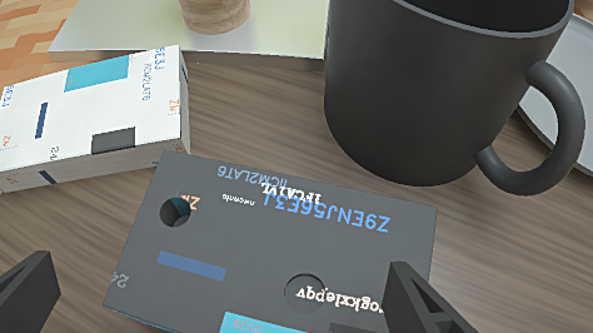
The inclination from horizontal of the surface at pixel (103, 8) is 0°.
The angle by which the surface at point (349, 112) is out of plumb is 0°.
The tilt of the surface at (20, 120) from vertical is 90°.
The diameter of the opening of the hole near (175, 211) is 0.01 meters.
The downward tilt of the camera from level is 61°.
